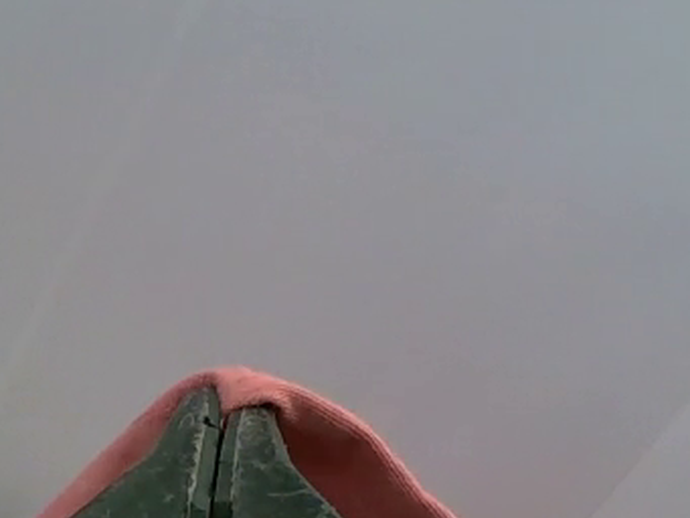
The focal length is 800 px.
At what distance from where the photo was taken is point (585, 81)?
88.5cm

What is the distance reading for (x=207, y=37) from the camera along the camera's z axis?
753mm

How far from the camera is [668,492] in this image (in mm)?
1077

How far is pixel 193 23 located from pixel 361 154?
0.710 feet

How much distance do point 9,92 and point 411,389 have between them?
57.0cm

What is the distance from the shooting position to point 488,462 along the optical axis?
1.069 meters

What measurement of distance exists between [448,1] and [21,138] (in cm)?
43.3

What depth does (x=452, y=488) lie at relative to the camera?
107.1cm

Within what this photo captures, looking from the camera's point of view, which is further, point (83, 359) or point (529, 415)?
point (529, 415)

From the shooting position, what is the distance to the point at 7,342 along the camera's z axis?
81.3 cm

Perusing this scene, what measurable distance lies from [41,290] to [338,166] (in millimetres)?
336

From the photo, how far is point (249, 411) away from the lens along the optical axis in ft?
0.424

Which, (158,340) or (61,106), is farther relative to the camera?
(158,340)

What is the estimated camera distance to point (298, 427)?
13.8cm

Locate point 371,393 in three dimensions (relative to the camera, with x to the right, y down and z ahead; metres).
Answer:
(0.031, 0.165, 0.972)

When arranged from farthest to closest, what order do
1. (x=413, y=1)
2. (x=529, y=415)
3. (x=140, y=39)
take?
(x=529, y=415) > (x=413, y=1) > (x=140, y=39)

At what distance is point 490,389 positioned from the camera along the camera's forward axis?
3.342 feet

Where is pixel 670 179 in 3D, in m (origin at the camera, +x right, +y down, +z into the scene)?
(0.373, -0.090, 0.966)

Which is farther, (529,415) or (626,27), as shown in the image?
(529,415)

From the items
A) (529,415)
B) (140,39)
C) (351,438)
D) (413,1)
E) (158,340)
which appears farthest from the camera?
(529,415)

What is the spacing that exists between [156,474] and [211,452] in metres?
0.012

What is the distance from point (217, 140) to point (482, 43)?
11.18 inches

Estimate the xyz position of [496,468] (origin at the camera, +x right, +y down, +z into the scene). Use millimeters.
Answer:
(203, 283, 1076)
